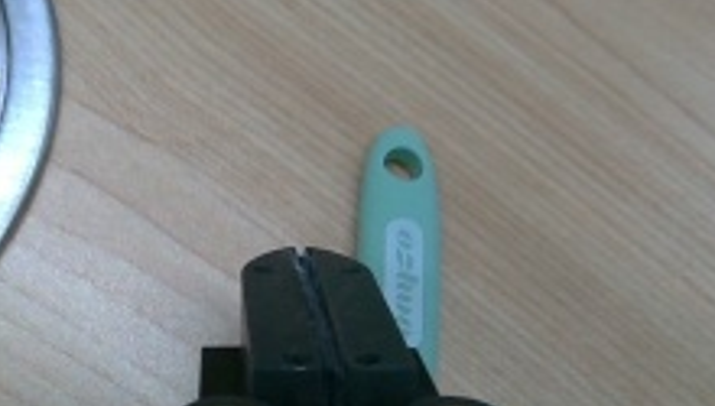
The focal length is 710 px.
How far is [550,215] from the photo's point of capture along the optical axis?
0.490ft

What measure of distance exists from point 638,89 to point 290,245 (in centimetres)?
8.7

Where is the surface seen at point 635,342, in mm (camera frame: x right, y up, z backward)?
(52, -27, -142)

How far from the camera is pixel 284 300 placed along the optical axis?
0.089 meters

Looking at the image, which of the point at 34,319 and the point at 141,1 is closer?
the point at 34,319

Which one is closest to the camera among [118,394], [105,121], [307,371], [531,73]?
[307,371]

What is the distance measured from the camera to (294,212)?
0.136 m

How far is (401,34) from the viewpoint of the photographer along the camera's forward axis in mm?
160

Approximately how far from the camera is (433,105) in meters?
0.154

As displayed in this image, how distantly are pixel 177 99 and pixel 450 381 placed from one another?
2.97 inches

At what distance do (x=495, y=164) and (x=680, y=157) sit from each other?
0.136 feet

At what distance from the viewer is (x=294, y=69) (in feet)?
0.489

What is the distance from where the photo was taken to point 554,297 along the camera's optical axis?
0.465 ft

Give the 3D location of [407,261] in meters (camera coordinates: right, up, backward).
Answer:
(0.009, -0.011, -0.129)

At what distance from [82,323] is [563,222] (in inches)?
3.75

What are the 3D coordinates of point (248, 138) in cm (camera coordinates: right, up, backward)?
(-2.2, 1.3, -14.0)

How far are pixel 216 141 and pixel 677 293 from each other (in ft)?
0.312

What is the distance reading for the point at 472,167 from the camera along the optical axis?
15.0 cm

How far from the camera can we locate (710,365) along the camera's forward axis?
14.4 cm

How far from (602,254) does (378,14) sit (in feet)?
0.225

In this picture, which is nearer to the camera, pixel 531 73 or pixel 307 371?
pixel 307 371

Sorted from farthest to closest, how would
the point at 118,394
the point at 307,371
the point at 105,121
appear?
the point at 105,121
the point at 118,394
the point at 307,371
